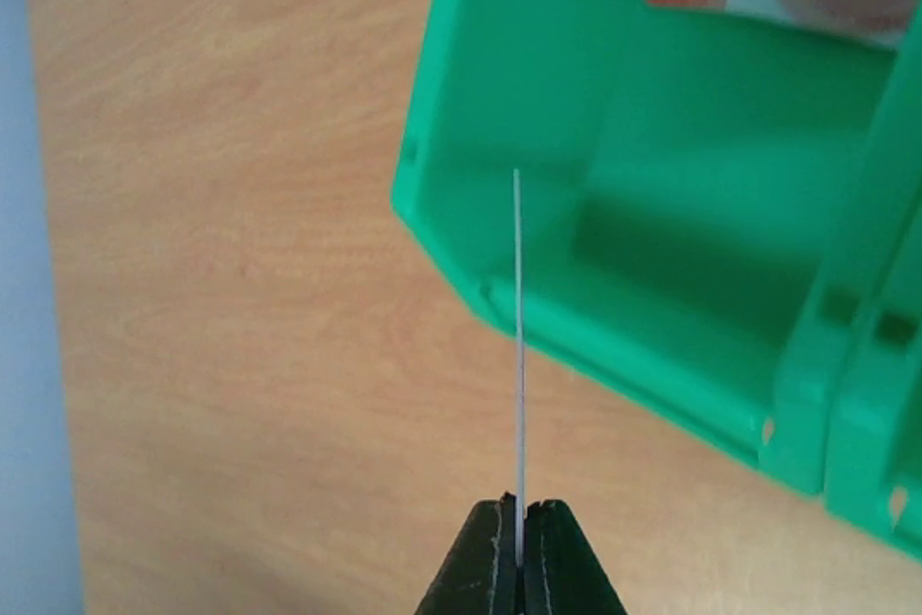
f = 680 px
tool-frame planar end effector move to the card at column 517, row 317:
0.0 inches to the left, then 0.2 inches up.
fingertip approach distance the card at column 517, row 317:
2.2 inches.
